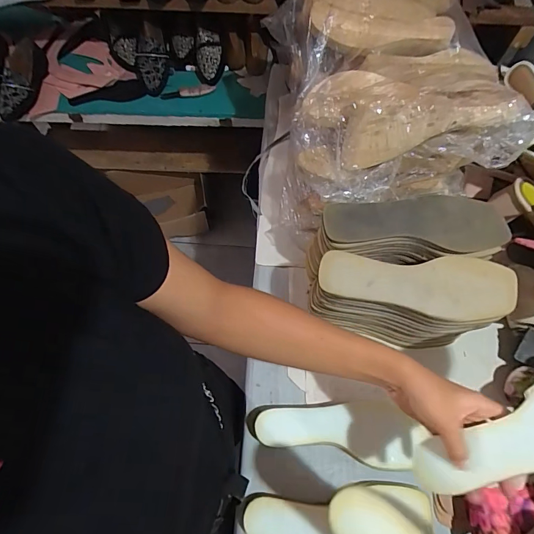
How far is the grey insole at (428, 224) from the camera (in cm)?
49.3
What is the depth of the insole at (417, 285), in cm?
46.5
